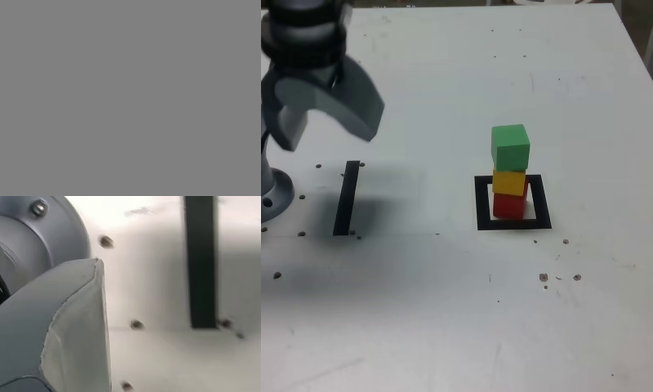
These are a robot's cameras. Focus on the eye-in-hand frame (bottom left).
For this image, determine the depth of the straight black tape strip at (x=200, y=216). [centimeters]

It's 22.5 centimeters away.

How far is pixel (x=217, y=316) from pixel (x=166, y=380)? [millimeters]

~75 millimeters

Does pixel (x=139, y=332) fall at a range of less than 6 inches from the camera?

No

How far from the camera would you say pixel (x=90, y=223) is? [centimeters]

It's about 23.8 centimeters away.

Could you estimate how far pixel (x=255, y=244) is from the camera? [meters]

Depth: 0.229 meters.

